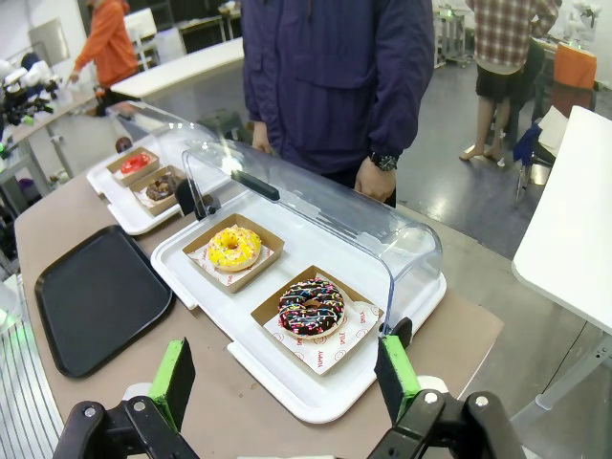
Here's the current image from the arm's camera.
In the photo, is the black tray @ (x=100, y=295) further right or further left than the yellow donut?
left
Is the black tray @ (x=100, y=295) to the left or right of the square brown cardboard holder @ (x=269, y=238) in the image?
left
Is the yellow donut less than 6 in in width? Write 1 for yes and 0 for no.
1
